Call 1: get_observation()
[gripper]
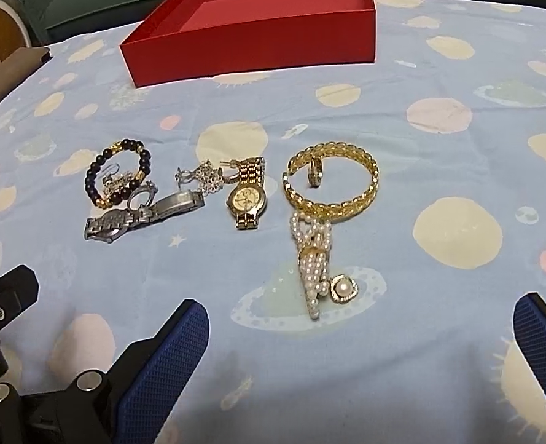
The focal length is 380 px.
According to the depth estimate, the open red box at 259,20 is 11.1 in from the camera.
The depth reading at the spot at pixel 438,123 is 9.2 in.
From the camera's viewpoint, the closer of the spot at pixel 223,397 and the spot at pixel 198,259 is the spot at pixel 223,397.
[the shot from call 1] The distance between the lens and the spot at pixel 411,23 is 13.4 in.
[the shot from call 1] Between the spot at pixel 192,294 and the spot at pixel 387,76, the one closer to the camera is the spot at pixel 192,294.
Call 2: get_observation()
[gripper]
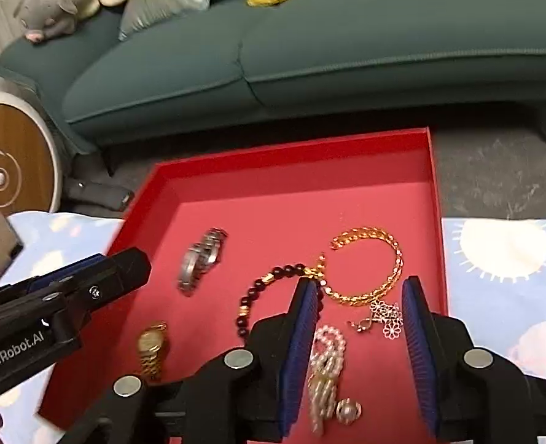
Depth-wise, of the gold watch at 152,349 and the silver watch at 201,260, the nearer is the gold watch.
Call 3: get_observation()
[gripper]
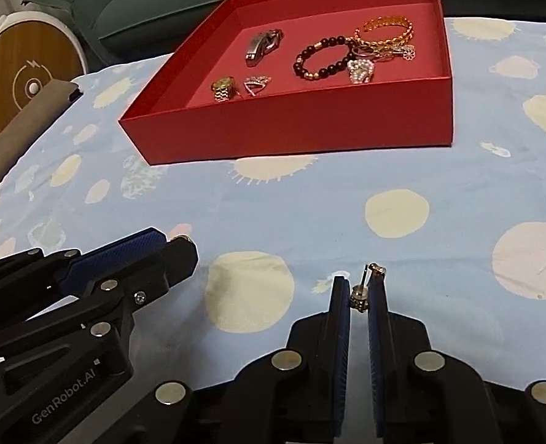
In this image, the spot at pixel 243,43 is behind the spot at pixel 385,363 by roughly 12.6 in.
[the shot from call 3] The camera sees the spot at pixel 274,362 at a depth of 3.2 in.
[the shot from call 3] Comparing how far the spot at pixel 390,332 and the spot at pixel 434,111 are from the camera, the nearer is the spot at pixel 390,332.
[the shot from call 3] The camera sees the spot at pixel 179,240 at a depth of 6.6 in.
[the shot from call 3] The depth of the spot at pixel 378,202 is 8.0 in.
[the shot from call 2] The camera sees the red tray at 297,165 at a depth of 11.6 in.
